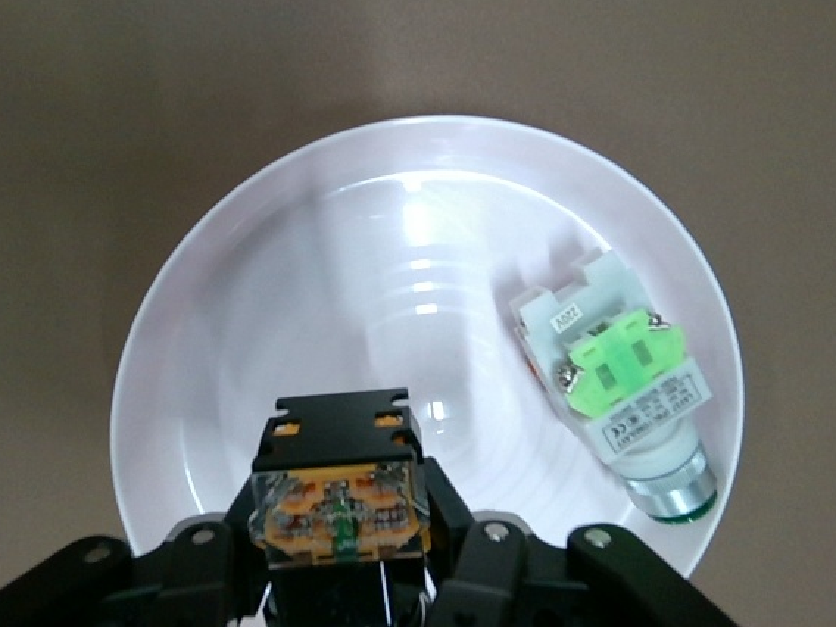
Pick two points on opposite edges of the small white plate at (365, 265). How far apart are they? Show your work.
Actual size ≈ 17.3 cm
Opposite edges: (133, 327), (738, 352)
Size in pixels = √((738 - 133)² + (352 - 327)²) = 606 px
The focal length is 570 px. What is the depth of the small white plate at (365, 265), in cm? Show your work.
Distance from the camera = focal length · actual size / size in pixels = 570 · 17.3 / 606 = 16.3 cm
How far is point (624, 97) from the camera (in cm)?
17.1
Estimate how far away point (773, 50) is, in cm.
17.4
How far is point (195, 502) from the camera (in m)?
0.170
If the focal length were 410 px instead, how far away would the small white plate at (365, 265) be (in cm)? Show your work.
Distance from the camera = focal length · actual size / size in pixels = 410 · 17.3 / 606 = 11.7 cm
